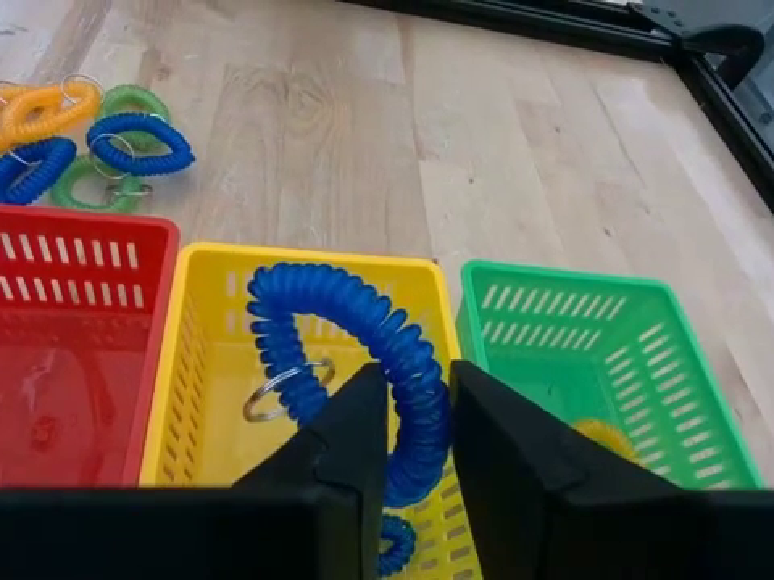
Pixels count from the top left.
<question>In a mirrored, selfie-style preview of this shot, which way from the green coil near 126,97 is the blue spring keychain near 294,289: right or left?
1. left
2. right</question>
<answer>1</answer>
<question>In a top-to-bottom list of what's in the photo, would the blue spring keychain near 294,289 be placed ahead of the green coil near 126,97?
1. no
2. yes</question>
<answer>1</answer>
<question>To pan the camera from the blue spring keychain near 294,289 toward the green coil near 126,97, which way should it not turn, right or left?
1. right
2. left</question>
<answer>1</answer>
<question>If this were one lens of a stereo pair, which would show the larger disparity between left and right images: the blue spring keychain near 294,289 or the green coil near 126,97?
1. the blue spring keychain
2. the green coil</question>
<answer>1</answer>
